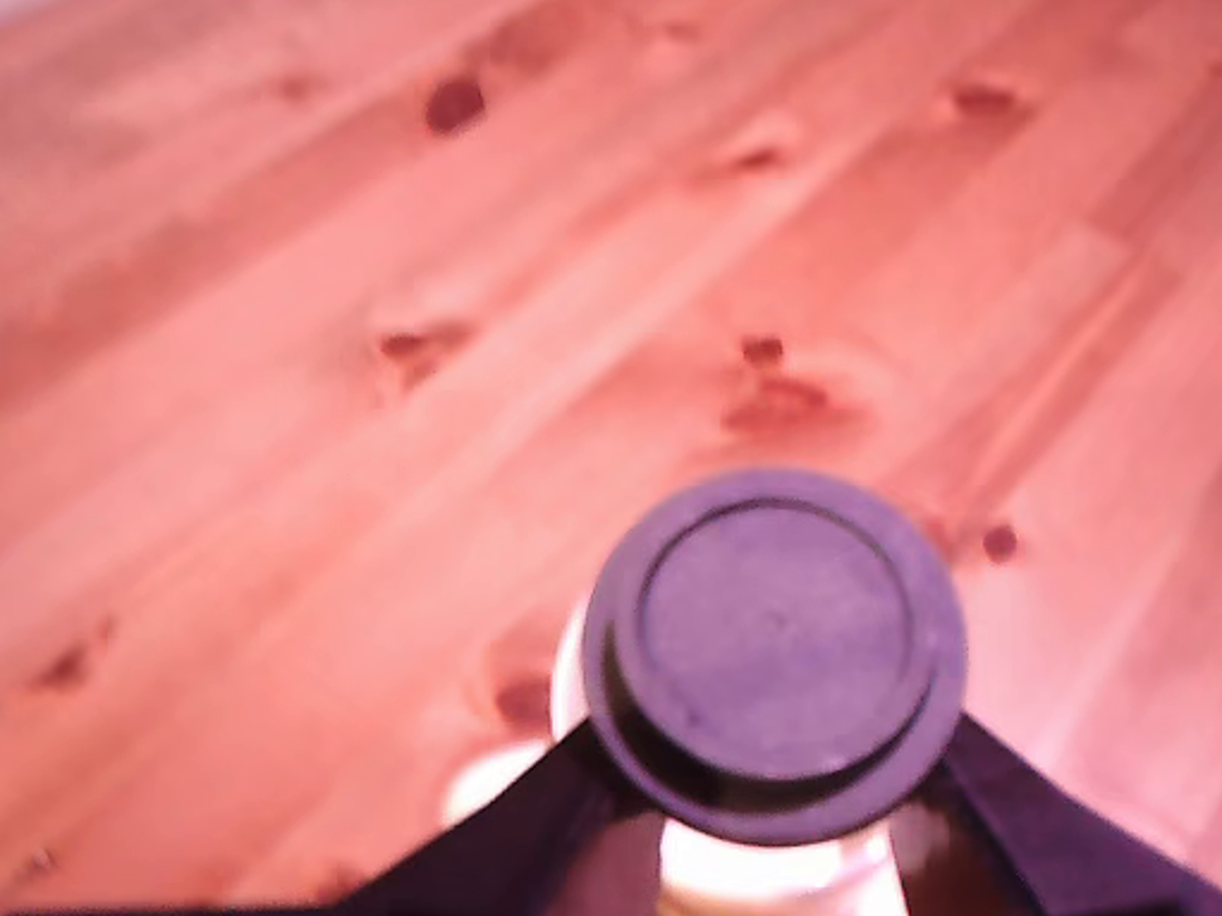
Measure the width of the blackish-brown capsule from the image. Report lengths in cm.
~3.5 centimeters
